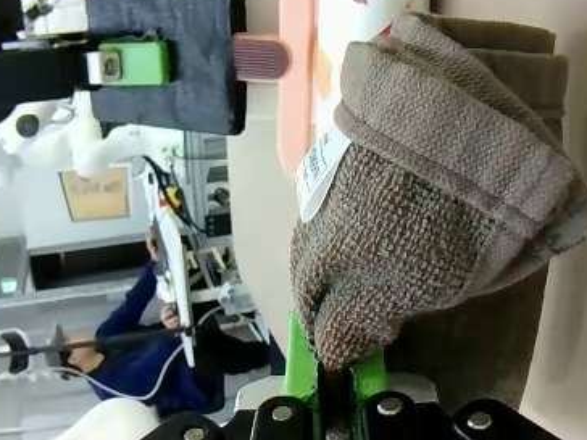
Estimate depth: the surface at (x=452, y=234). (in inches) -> I'd estimate 4.4 in.
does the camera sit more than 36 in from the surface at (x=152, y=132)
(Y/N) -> Y
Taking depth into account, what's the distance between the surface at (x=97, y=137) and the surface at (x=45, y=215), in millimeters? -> I'd say 4135 mm.
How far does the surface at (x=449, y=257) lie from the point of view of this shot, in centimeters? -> That's 11.1 cm.
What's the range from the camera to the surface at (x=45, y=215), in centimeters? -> The depth is 555.4 cm.
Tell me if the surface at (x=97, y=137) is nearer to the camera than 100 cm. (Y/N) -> N
